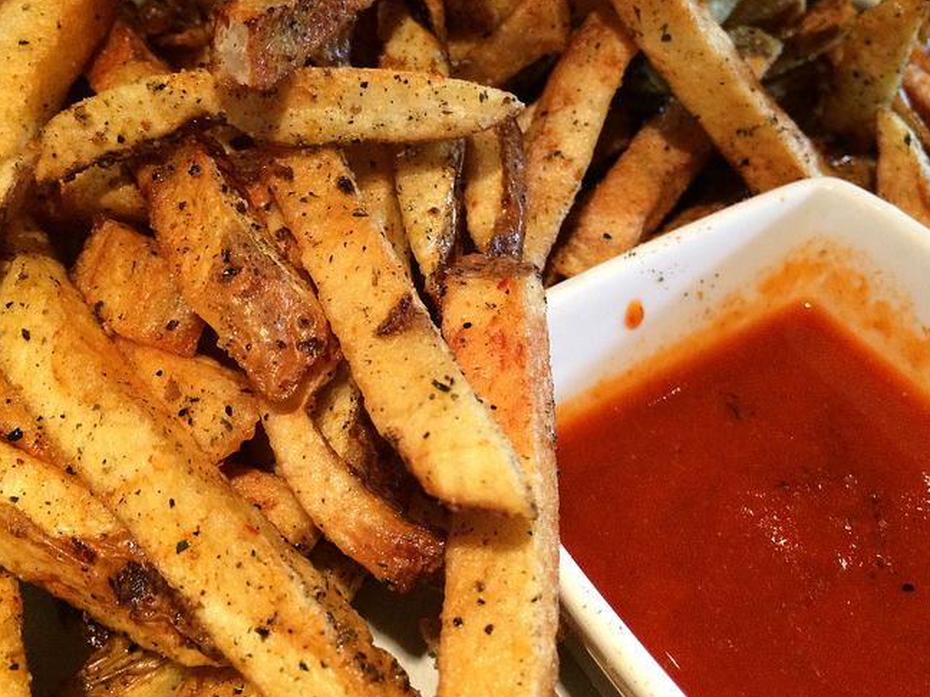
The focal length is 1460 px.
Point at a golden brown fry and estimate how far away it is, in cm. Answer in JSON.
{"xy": [393, 343], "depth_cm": 22.2}
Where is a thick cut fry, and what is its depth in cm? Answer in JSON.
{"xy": [273, 111], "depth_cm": 23.8}
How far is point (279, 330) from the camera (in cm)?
22.4
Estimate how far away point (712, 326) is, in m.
0.296
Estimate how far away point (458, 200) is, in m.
0.255
